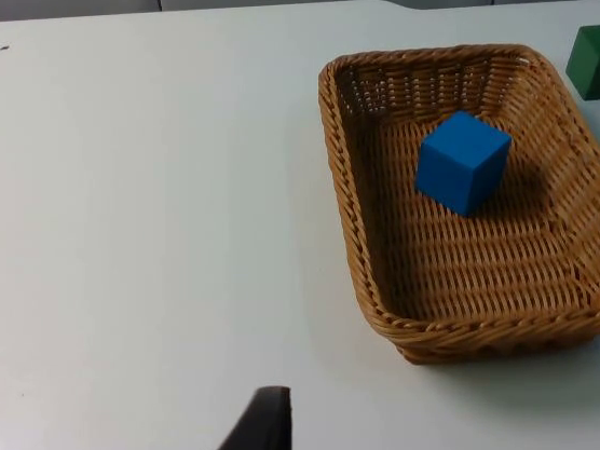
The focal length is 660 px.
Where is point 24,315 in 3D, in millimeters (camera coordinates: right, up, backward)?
(-201, -66, -492)

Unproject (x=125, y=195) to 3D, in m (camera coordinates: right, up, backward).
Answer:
(-0.149, 0.025, -0.574)

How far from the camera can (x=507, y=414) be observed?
0.425m

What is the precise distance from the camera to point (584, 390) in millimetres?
434

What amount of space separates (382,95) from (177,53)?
0.799ft

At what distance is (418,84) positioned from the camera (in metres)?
0.600

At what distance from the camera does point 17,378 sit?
18.00 inches

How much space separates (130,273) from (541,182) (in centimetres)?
33.9

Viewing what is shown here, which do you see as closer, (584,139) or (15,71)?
(584,139)

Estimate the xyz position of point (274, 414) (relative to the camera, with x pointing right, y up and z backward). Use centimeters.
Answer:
(-0.4, -2.8, -9.7)

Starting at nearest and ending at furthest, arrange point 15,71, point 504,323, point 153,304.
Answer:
point 504,323, point 153,304, point 15,71

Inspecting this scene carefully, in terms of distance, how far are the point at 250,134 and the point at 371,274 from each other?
252 mm

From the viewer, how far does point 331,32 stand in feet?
2.420

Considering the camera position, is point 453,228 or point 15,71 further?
point 15,71

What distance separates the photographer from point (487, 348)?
428mm

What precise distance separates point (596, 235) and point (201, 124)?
0.362m

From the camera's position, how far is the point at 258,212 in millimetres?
556

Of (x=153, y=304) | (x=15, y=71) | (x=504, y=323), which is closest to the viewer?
(x=504, y=323)

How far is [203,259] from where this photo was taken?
1.714 ft

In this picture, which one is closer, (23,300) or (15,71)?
(23,300)

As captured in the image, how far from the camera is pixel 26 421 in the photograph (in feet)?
1.427

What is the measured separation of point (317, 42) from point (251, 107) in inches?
5.07

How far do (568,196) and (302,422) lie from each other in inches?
10.57
